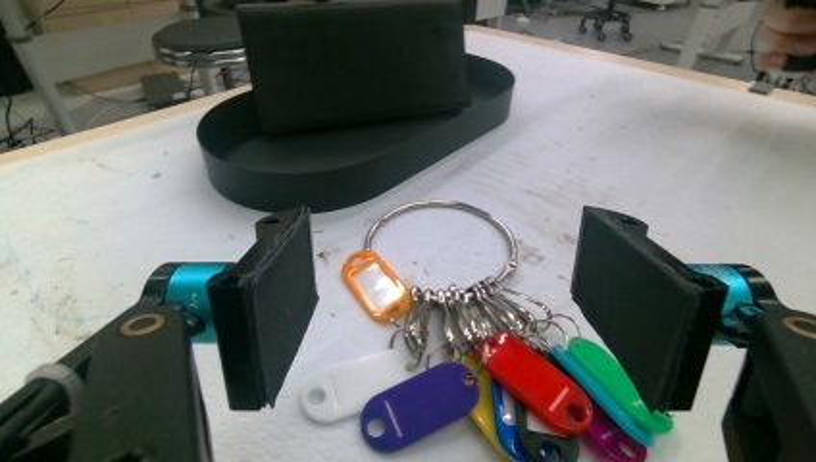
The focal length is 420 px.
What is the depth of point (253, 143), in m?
0.339
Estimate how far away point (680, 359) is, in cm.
7.1
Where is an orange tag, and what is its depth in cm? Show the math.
Pixel: (376, 283)
Edge pixels: (359, 299), (392, 272)
Apparent span = sqrt((392 - 359)^2 + (299 - 272)^2) = 43 px
Physical span: about 2.2 cm
Depth = focal length * physical span / apparent span = 420 * 2.2 / 43 = 21.5 cm
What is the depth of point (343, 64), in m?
0.343
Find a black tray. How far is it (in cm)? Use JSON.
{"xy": [378, 158], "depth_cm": 26.6}
